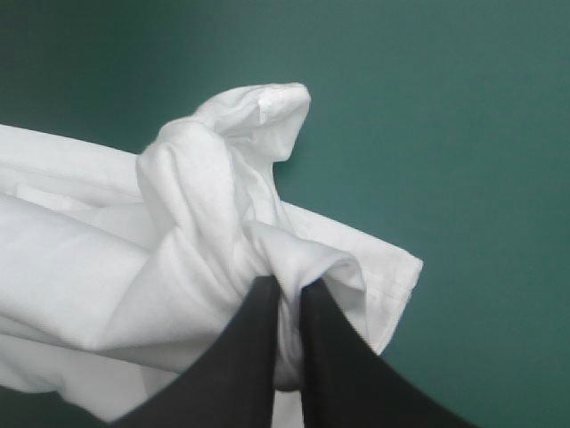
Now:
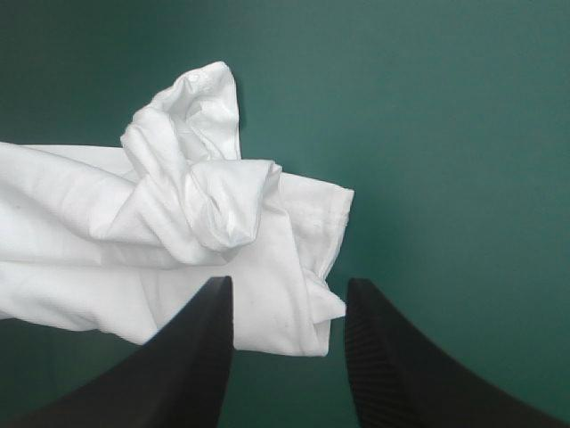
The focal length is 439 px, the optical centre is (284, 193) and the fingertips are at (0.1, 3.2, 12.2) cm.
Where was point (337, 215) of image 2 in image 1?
[402, 288]
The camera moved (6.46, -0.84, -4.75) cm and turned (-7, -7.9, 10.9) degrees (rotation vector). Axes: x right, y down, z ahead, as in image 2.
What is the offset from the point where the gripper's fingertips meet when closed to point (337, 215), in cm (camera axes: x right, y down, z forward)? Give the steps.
Same point in image 1: (402, 288)
Lens distortion: small
With the camera's turn undone = (402, 288) rotated by (7, 7.9, -10.9) degrees = (479, 206)
Disparity in x = 479 - 337 = 142 px
Pixels from centre = 479 - 284 = 195 px
Depth = (focal length × move right - pixels from centre × move ahead) / disparity = (439 × 6.46 - 195 × (-4.75)) / 142 = (2835.94 - (-926.25)) / 142 = 3762.19 / 142 = 26.5 cm
Right of the camera = (x - centre x) × depth / focal length = (337 - 284) × 26.5 / 439 = 3.2 cm
Down from the camera = (y - centre y) × depth / focal length = (215 - 193) × 26.5 / 439 = 1.3 cm
From the fingertips = (right, down, depth) - fingertips = (3.2, 1.3, 26.5) - (0.1, 3.2, 12.2) = (3.1, -1.9, 14.3) cm
If I closed now, would that point be between the fingertips? no
